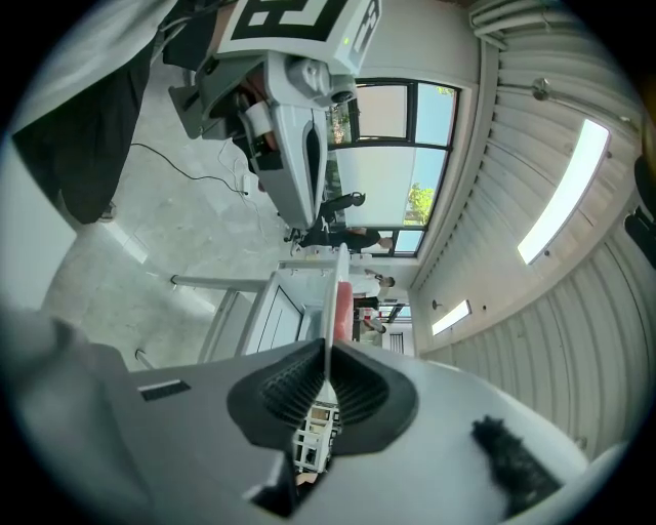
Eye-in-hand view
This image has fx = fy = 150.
How far does the camera sit from the surface at 382,160? (in metres) Number only.
2.12
How far does the camera sit from the surface at 457,235? (in metres) Number only.
2.44
How far does the camera sit from the surface at 363,220? (in metres) Number only.
3.15
How far does the camera sit from the surface at 333,128? (in metres) Number only.
1.84
How far does the camera sit from the surface at 368,197? (in metres) Number only.
2.70
How far does the camera sit from the surface at 398,191? (in metres) Number only.
2.52
How far back from the lens is the surface at 414,202? (in metres) Number only.
2.69
Compute the norm of the vector from the surface at 457,235 to the surface at 363,220. (in metres) Number only.
1.91
